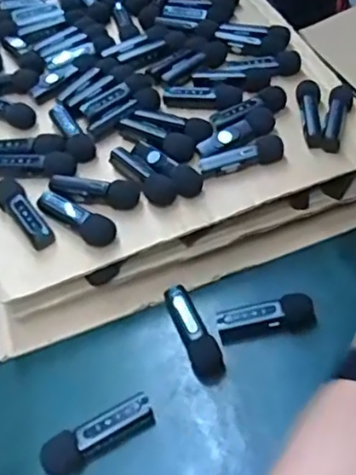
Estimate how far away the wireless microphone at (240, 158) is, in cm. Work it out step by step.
Edge pixels: (201, 174), (283, 144)
Actual span across the line of sight ~ 6.4 cm
Apparent span = sqrt((283 - 201)**2 + (174 - 144)**2) = 87 px
Focal length ~ 580 px
Depth = focal length * actual span / apparent span = 580 * 6.4 / 87 = 42.7 cm
